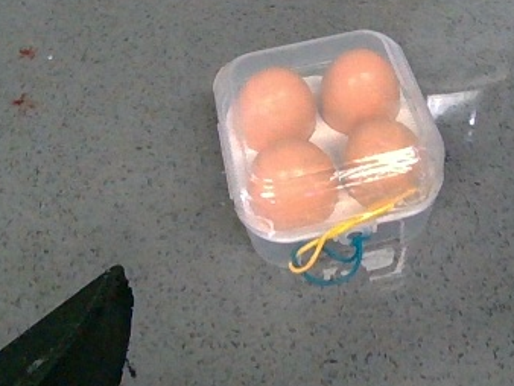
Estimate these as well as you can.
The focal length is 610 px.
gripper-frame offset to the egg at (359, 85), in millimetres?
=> You'd move 9 mm right, 47 mm down and 198 mm forward.
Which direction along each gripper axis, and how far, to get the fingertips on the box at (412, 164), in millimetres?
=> Using the gripper's own axes, the move from the fingertips to the box at (412, 164) is 31 mm right, 66 mm down and 155 mm forward.
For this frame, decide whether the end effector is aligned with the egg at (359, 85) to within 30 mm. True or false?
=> false
